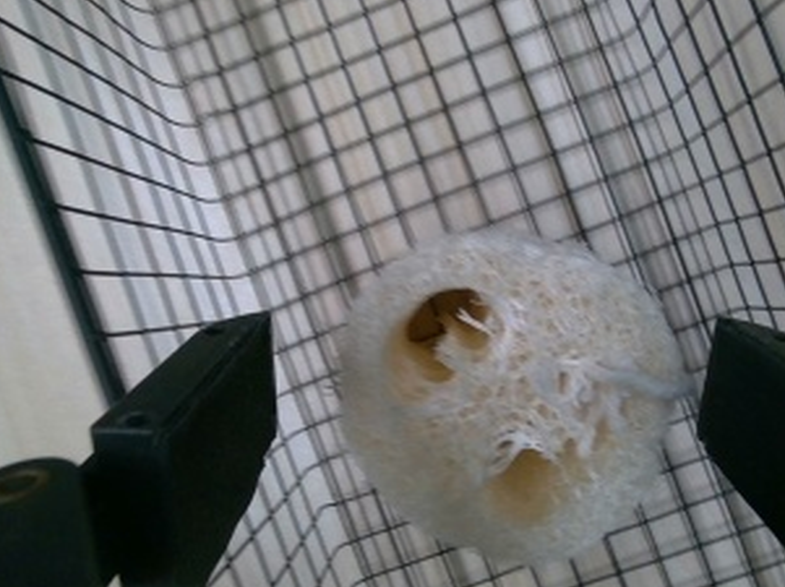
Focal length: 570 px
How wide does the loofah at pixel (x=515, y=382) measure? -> 0.057 m
